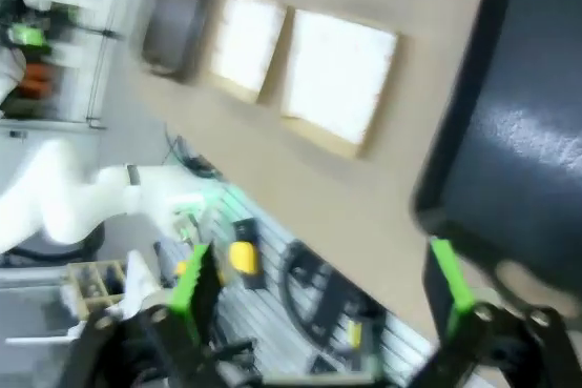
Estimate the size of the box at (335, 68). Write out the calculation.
True span ≈ 15.0 cm
Edge pixels: (316, 143), (348, 21)
Span in pixels = √((348 - 316)² + (143 - 21)²) = 126 px
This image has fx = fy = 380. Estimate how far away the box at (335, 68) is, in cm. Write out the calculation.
Depth = focal length × true span / span in pixels = 380 × 15.0 / 126 = 45.2 cm
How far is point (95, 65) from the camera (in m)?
3.504
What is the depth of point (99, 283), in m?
2.910
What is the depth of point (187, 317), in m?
0.097
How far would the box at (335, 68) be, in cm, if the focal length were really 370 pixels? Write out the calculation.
Depth = focal length × true span / span in pixels = 370 × 15.0 / 126 = 44.0 cm
